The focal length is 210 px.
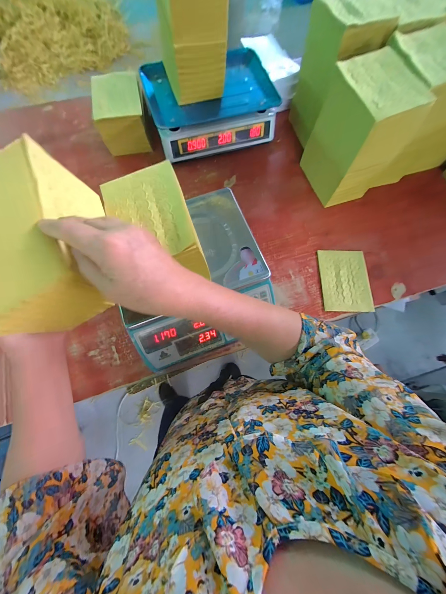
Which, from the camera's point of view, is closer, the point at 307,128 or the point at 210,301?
the point at 210,301

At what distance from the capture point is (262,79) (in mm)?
573

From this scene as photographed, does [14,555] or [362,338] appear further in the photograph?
[362,338]

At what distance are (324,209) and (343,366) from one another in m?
0.481

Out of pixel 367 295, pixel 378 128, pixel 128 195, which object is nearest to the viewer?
pixel 128 195

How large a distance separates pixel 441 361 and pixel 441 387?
529 millimetres

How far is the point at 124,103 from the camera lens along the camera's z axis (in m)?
0.534

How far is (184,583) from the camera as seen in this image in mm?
137

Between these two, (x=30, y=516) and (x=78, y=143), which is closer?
(x=30, y=516)

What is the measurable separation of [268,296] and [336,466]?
0.318m

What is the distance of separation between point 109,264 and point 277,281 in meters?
0.422

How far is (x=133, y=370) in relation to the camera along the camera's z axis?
47.0cm

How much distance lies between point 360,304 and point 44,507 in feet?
2.066

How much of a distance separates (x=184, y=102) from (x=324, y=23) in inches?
13.36

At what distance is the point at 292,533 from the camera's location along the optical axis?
14.2cm

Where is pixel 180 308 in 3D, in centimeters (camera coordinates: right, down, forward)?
(-4.1, 1.1, 20.9)

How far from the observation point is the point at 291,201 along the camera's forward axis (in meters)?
0.593

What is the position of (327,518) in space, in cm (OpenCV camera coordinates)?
(7.0, 14.9, 14.4)

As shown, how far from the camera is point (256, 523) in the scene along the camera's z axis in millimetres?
155

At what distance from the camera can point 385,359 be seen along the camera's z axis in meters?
1.427

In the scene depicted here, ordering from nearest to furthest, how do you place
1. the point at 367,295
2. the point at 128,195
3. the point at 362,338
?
the point at 128,195 → the point at 367,295 → the point at 362,338

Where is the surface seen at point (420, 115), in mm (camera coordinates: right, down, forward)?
(359, -331, 391)

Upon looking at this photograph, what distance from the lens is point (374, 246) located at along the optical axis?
54.4 centimetres
